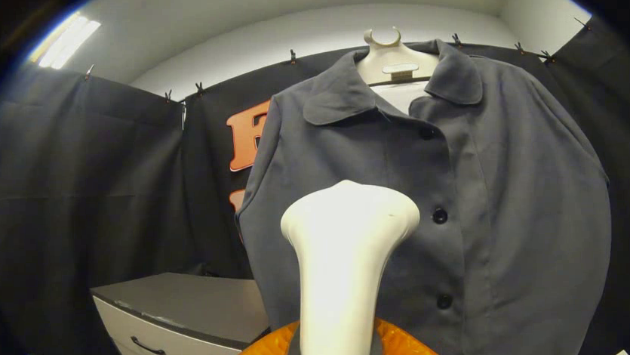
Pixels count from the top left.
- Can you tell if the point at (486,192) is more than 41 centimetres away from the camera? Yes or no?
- no
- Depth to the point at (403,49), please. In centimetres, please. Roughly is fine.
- Around 35 centimetres.
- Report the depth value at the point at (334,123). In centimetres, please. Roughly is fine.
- Depth: 31 centimetres.
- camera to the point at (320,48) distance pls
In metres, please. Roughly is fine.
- Maybe 1.36 metres.
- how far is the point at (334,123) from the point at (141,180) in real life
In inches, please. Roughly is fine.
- About 41 inches.
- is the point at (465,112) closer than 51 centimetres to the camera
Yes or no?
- yes
